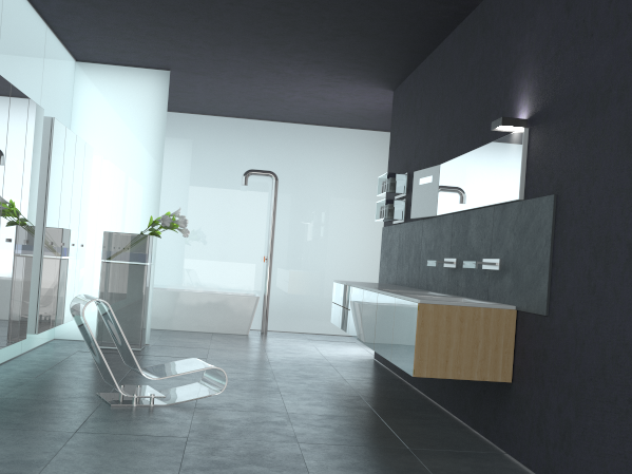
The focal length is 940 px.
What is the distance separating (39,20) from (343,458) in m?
6.59

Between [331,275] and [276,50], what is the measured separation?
6.48 meters

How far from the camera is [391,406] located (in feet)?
28.6

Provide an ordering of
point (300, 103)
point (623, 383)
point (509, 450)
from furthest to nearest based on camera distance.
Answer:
point (300, 103) > point (509, 450) > point (623, 383)

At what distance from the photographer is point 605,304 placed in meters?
5.19

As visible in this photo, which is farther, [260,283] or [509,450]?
[260,283]

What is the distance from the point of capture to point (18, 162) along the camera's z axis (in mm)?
8231

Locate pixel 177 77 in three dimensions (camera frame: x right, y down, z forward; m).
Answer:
(-1.97, -2.28, 13.52)

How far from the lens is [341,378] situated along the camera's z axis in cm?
1062

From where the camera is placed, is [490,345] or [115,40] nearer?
[490,345]

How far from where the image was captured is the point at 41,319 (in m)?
9.76

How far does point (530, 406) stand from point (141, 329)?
270 inches

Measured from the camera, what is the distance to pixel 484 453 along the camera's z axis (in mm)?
6753

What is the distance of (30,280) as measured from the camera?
357 inches

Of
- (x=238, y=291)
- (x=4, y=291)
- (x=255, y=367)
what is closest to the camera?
(x=4, y=291)

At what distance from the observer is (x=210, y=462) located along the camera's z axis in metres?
5.85

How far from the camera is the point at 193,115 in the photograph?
55.1ft

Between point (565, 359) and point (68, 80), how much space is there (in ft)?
28.5

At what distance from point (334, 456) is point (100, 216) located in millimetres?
7444

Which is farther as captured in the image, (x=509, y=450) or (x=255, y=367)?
(x=255, y=367)

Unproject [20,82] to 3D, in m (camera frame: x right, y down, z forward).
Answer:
(-3.04, -1.59, 9.81)

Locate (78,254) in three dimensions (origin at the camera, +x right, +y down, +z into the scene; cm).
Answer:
(-296, 23, 1180)

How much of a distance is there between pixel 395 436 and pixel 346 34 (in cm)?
480
